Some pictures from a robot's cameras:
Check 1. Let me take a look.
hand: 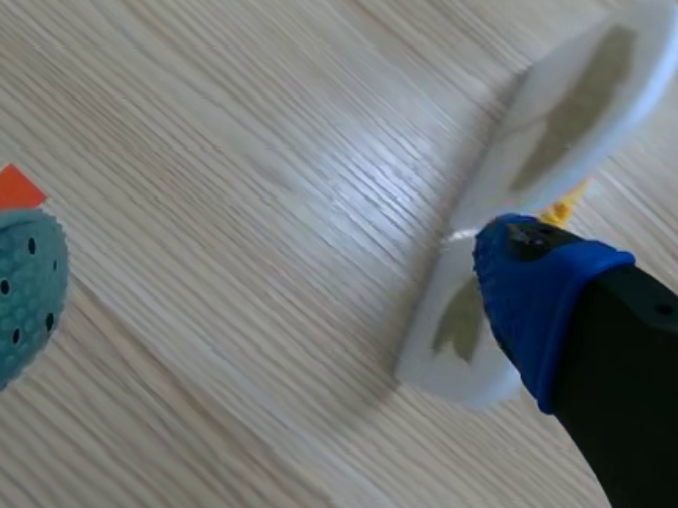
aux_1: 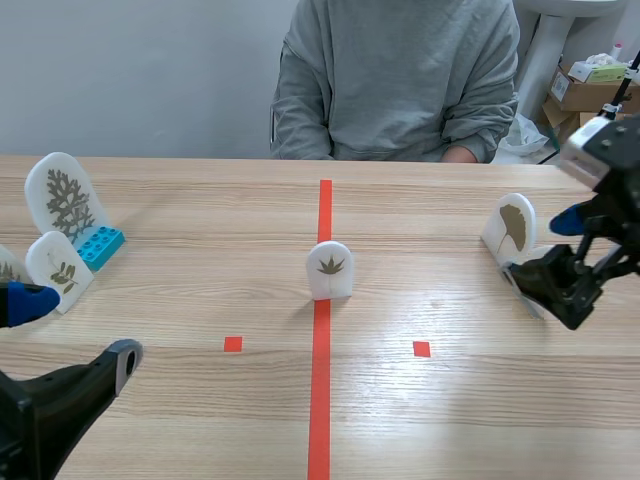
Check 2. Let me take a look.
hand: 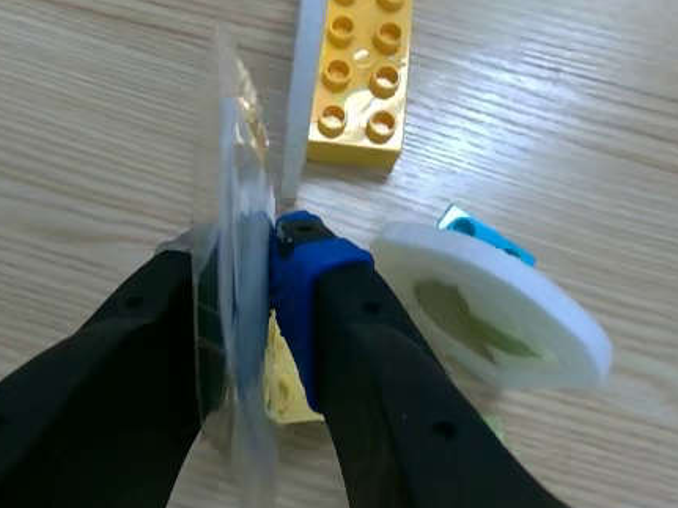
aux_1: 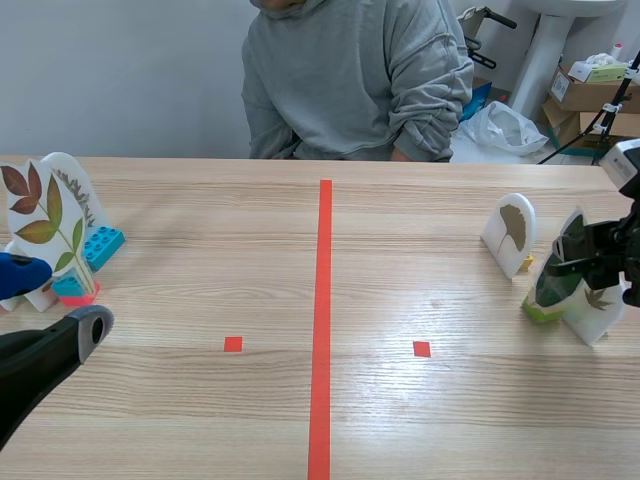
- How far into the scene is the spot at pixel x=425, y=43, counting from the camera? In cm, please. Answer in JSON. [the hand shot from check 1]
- {"answer_cm": 27.3}
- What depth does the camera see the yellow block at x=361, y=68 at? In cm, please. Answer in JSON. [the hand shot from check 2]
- {"answer_cm": 20.6}
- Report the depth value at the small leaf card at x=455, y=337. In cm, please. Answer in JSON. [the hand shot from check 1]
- {"answer_cm": 22.4}
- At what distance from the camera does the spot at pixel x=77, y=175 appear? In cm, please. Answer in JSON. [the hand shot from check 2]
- {"answer_cm": 21.7}
